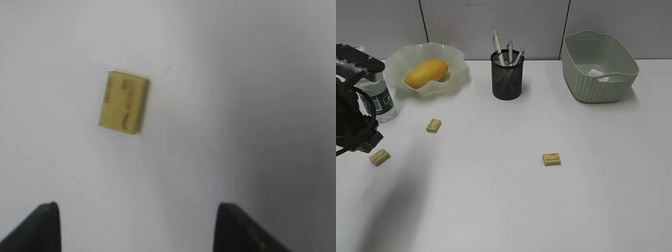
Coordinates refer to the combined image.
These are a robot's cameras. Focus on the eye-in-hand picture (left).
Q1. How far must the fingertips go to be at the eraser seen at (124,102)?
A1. About 10.5 cm straight-line.

